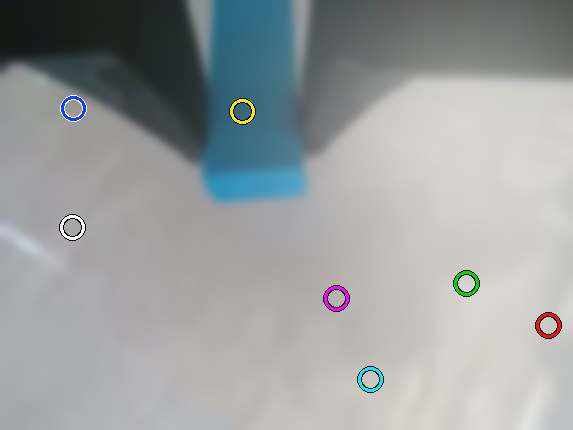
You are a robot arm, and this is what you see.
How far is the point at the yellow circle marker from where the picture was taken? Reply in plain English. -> Approximately 0.093 meters.
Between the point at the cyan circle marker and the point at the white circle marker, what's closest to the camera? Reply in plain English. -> Closer: the point at the cyan circle marker
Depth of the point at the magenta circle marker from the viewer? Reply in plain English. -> Estimated at 0.129 meters.
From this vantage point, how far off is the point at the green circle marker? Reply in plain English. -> That's 0.120 meters.
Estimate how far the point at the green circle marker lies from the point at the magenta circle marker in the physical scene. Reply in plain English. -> That's roughly 0.042 meters.
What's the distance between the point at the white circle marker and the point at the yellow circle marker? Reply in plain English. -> I'd say 0.110 meters.
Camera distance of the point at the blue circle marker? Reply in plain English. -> Its depth is about 0.184 meters.
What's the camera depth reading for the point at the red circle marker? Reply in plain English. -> The depth is 0.111 meters.
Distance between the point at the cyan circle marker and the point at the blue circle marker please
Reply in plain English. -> Looks like 0.173 meters.
